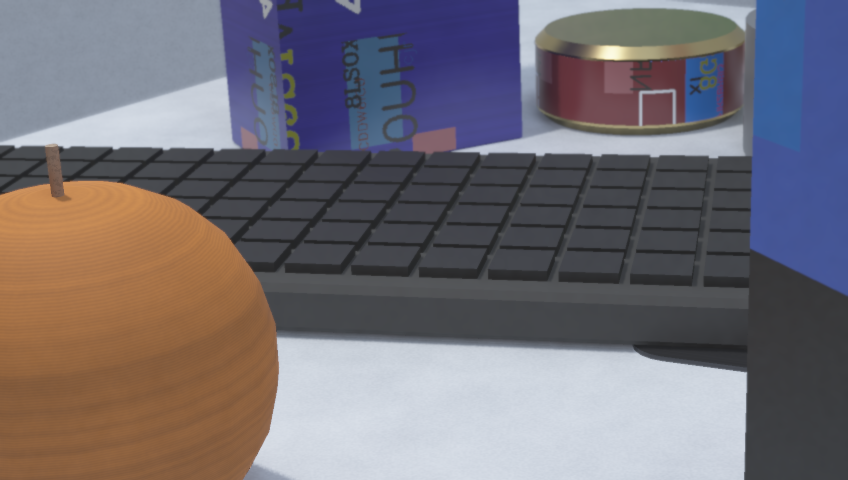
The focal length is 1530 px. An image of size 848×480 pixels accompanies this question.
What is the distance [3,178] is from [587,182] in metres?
0.195

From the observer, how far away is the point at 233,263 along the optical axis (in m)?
0.304

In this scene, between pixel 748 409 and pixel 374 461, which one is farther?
pixel 374 461

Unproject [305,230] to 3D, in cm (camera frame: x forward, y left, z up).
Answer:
(45.3, 3.5, 0.3)

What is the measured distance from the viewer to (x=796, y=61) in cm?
20.4

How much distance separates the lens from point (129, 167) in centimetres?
52.0

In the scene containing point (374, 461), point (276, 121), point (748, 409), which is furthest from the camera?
point (276, 121)

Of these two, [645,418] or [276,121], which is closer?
[645,418]

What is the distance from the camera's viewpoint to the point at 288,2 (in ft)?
1.771

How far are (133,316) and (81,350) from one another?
11mm

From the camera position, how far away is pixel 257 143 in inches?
23.03

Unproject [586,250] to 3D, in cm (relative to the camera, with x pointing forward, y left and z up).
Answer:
(42.4, -4.5, -0.3)

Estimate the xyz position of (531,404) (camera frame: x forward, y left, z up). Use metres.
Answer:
(0.374, -0.026, -0.040)

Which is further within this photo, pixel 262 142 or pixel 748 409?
pixel 262 142

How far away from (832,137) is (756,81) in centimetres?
1.7

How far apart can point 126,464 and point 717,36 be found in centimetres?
37.7

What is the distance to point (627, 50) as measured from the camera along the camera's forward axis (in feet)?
1.917

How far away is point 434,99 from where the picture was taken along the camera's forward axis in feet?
1.892

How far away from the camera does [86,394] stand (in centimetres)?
27.5

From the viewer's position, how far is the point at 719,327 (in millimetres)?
393

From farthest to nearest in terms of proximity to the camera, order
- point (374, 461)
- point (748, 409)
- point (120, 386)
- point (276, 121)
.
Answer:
1. point (276, 121)
2. point (374, 461)
3. point (120, 386)
4. point (748, 409)

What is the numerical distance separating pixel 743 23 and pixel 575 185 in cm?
34.1

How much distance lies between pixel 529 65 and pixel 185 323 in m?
0.453
